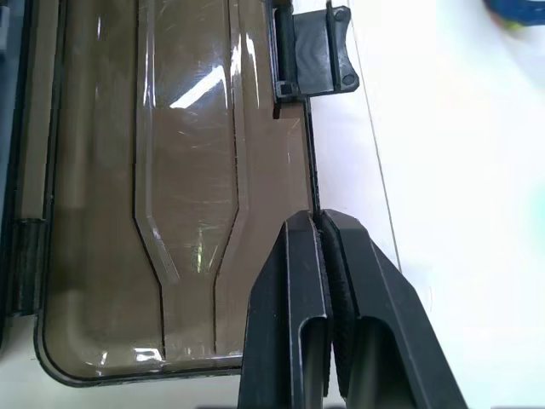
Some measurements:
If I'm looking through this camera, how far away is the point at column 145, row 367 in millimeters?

118 mm

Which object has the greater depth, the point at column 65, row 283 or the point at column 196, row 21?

the point at column 196, row 21

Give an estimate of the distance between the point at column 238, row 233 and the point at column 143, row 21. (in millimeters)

104 mm

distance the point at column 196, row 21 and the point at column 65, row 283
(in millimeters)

124 mm

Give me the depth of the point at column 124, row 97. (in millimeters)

141 mm

